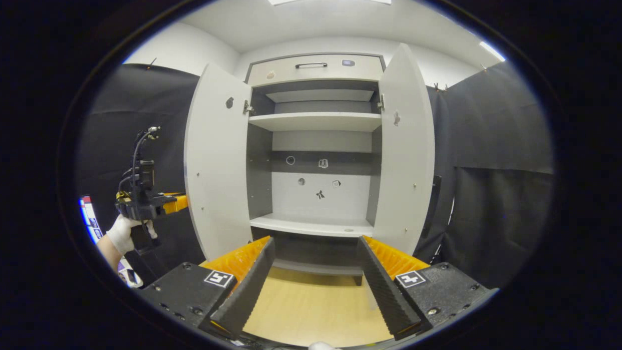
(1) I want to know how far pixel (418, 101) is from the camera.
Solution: roughly 0.213 m
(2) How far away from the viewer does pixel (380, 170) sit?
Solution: roughly 0.566 m
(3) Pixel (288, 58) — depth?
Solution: roughly 0.479 m
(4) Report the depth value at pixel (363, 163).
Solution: roughly 0.809 m
